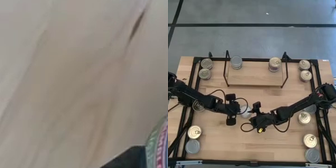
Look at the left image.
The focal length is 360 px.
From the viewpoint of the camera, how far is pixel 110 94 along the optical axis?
0.190 m

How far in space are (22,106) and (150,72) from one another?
0.070m

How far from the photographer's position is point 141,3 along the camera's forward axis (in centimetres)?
21.9

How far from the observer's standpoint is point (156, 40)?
21.2cm

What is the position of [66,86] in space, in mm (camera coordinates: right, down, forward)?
(-7, 1, 186)

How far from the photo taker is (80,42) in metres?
0.198

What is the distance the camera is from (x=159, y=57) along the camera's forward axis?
0.208 m

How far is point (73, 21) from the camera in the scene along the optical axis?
0.661 ft

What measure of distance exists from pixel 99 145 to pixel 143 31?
73mm

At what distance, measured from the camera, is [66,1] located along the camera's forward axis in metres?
0.205

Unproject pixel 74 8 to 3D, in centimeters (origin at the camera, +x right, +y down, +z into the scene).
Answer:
(-0.4, -4.0, 20.5)

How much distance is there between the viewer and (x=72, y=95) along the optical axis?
18.5 centimetres

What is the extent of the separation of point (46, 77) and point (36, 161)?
0.132ft

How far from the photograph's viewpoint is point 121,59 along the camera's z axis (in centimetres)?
20.0

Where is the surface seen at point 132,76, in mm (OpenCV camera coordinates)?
(26, -4, 198)
